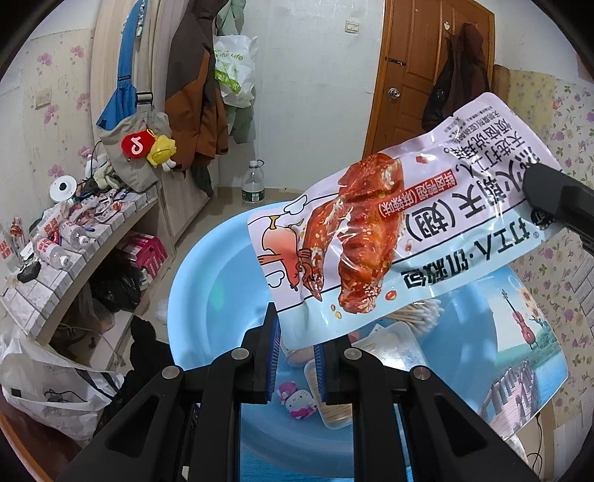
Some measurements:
What's the distance from my viewpoint to point (115, 257)? A rough figure will do. Answer in a sentence.
Its depth is about 753mm.

How far from point (115, 257) is point (292, 56)? A rough figure will do. Answer in a sentence.
I'd say 1461mm.

Judge whether point (248, 69) lies more than 500mm away from the camera.
Yes

Which is the more faraway one, point (417, 252) or point (292, 56)? Tell me briefly.
Point (292, 56), I'd say.

Please report the distance between the lens and point (429, 153). A rough figure will do. Answer in a sentence.
The camera is 71mm from point (429, 153).

Tell me the distance between point (338, 118) and point (248, 69). A rough figure will do. Tell me briefly.
Around 705mm.

Need depth of point (338, 118) from the camera. A rough figure will do. Tell me briefly.
Close to 1276mm.

Point (149, 347) is how far from the camera? A rough figure will do. Tell me briefly.
Close to 645mm.

